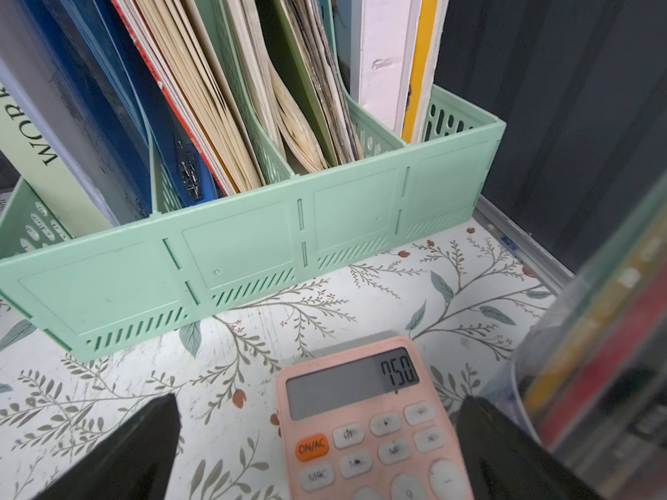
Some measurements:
Order point (59, 364) and point (408, 102) by distance to the camera: which is closest?
Answer:
point (59, 364)
need distance point (56, 51) to point (278, 443)
Measure in millimeters. Leave out the unit.
Answer:
256
What's the camera's distance to point (278, 443), in millimeters? Leave out the unit.
Answer:
176
Need depth of point (566, 174) from the camera. Measure in millimeters. Leave out the unit.
Answer:
261
Quick one: depth of point (56, 51), in millimeters? Leave out the unit.
Answer:
173
distance from camera to point (130, 6), in millimeters? Leave out the unit.
Answer:
161
